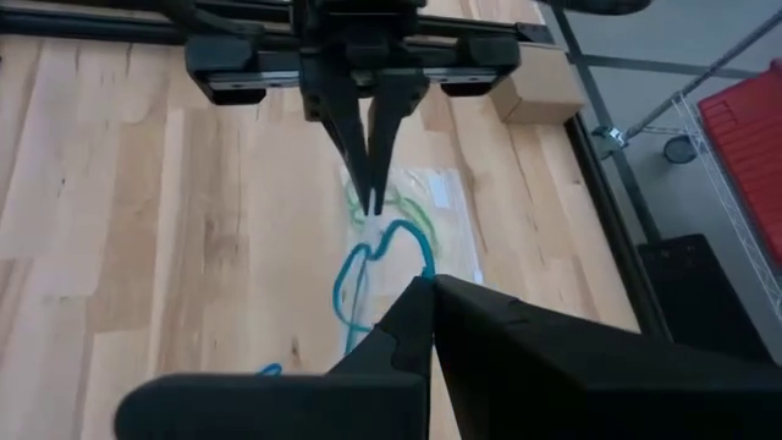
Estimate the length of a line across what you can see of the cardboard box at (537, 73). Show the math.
Real size ≈ 11.5 cm
Endpoints: (536, 122), (538, 45)
Size in pixels = sqrt((538 - 536)^2 + (122 - 45)^2) = 77 px
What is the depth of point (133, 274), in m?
0.373
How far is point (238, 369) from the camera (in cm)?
36.2
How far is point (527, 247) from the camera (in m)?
0.491
